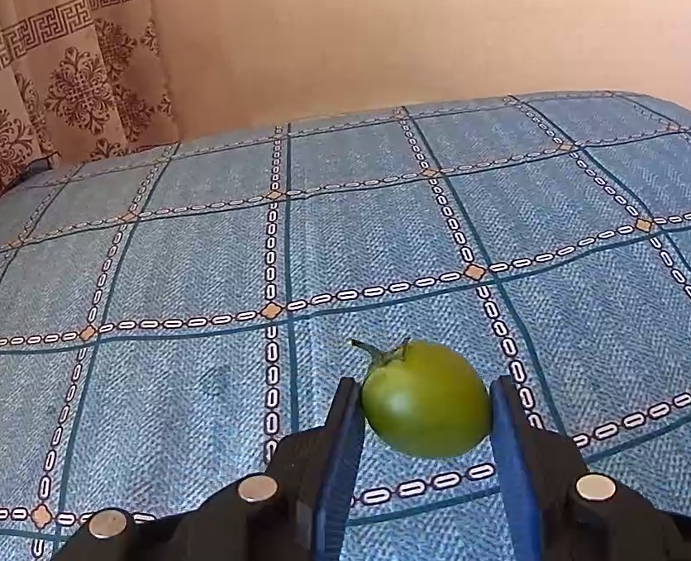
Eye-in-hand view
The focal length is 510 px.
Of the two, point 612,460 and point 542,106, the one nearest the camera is point 612,460.
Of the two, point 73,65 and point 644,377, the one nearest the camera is point 644,377.
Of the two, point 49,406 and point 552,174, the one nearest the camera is point 49,406.
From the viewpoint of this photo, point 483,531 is seven inches away.
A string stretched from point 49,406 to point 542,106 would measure twenty inches.
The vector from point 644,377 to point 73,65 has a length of thirty-two inches.
